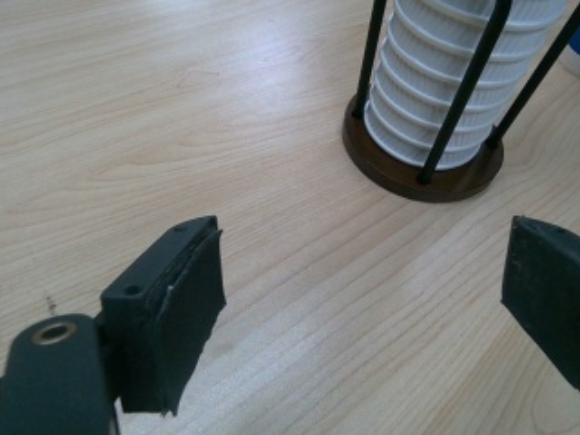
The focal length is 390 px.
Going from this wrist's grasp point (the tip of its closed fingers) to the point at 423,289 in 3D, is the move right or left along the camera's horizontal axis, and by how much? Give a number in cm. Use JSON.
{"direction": "right", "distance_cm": 5.1}

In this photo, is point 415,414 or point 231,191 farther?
point 231,191

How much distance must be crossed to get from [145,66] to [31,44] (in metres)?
0.08

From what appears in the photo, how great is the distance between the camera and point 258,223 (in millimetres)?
217

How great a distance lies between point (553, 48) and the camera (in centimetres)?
19.4

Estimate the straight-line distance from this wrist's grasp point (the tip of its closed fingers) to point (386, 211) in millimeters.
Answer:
122

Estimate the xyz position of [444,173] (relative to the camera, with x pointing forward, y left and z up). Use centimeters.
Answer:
(23.3, -9.5, 2.7)

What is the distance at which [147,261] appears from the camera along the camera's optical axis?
0.08 meters

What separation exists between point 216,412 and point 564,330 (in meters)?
0.14

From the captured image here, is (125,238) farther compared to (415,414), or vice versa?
(125,238)

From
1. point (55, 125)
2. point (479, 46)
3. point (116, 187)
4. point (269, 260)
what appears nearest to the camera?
point (479, 46)

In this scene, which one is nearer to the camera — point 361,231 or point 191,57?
point 361,231

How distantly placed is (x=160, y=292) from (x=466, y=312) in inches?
6.71

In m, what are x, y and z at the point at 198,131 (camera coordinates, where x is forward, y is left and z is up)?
(0.254, 0.057, 0.055)

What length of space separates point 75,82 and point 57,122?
0.04 meters

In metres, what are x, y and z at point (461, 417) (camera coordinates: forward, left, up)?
(0.165, -0.075, -0.087)

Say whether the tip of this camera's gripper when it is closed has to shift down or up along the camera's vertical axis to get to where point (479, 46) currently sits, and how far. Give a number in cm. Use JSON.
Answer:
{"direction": "up", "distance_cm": 7.9}

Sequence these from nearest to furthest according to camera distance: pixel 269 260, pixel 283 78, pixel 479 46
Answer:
1. pixel 479 46
2. pixel 269 260
3. pixel 283 78

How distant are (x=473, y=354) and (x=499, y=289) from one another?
4.2cm

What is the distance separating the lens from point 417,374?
17.5cm

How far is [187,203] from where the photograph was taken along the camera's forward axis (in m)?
0.22

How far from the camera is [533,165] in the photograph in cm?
25.8

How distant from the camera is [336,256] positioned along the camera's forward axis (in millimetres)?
209

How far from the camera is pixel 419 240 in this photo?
0.713 feet

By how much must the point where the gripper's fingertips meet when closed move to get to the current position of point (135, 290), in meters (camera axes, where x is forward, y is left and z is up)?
(-0.043, 0.045, -0.005)

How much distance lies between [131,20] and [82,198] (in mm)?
178

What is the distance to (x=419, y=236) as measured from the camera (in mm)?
219
